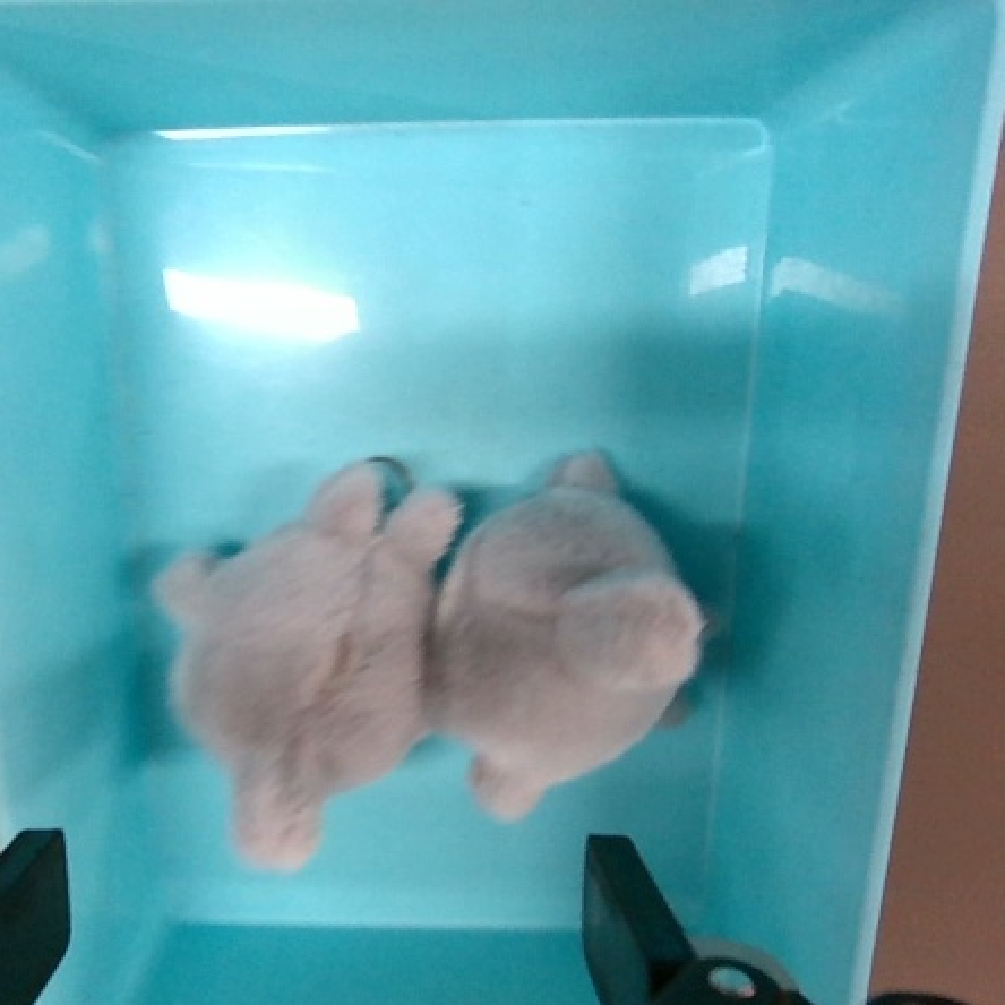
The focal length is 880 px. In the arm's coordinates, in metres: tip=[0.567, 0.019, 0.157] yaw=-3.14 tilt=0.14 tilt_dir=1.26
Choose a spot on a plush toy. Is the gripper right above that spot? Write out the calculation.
Plush toy: at (419, 643)
Spot straight below the gripper: (358, 693)
Error right in the image ≈ 0.018 m
Error up in the image ≈ 0.012 m
Image right, in the arm's axes = (cos(yaw), sin(yaw)) = (cos(-3.14), sin(-3.14)) = (-1.000, -0.002)
Image up, in the arm's axes = (-sin(yaw), cos(yaw)) = (0.002, -1.000)
Move = error right · image right + error up · image up = 0.018 · (-1.000, -0.002) + 0.012 · (0.002, -1.000) = (-0.018, -0.012) m
Target = tip + move = (0.567, 0.019) + (-0.018, -0.012) = (0.549, 0.007) m
Length of the move = √((-0.018)² + (-0.012)²) = 0.022 m
Lined up (within 0.02 m)? 0.022 ≥ 0.02, so no
